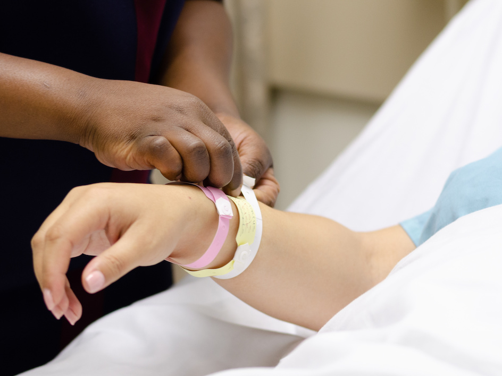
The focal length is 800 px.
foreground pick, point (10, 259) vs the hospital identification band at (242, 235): the hospital identification band at (242, 235)
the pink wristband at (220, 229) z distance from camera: 54.4 centimeters
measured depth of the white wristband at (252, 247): 57.9 centimeters
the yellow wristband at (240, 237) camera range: 56.6 centimeters
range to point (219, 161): 52.7 centimeters
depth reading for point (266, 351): 62.3 centimeters
